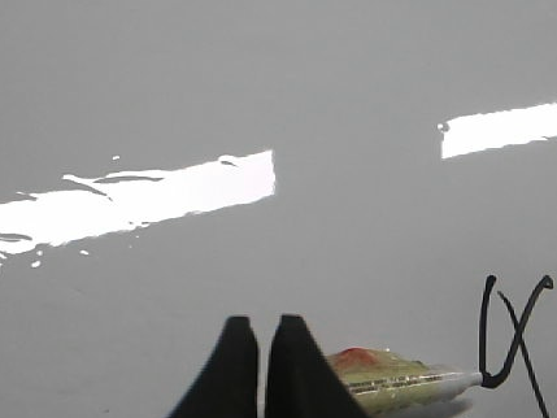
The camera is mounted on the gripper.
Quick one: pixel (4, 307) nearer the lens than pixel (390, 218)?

Yes.

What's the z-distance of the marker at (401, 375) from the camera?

Roughly 28.9 centimetres.

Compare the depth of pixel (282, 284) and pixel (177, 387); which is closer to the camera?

Pixel (177, 387).

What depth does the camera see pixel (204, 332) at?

Roughly 28.9 centimetres.

